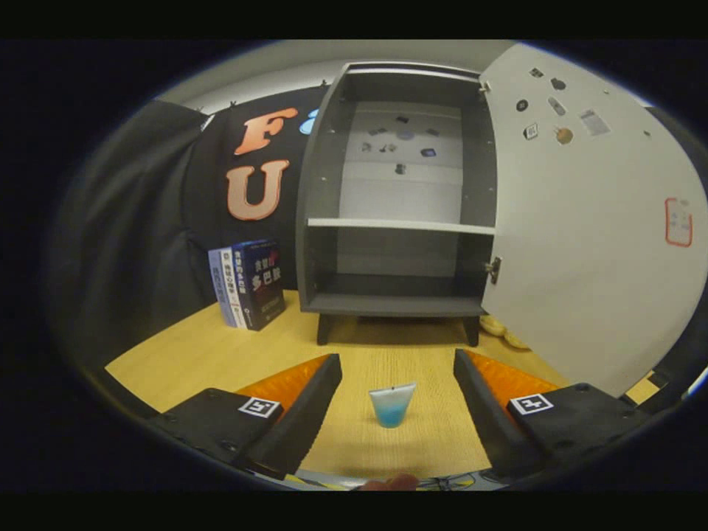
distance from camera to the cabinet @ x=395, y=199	710 mm.
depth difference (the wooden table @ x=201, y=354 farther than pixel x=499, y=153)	120 mm.
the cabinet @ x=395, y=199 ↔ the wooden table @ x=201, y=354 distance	752 mm.
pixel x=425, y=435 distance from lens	239 mm.
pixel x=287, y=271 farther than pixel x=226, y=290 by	410 mm.
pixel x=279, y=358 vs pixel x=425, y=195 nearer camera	Pixel x=279, y=358.
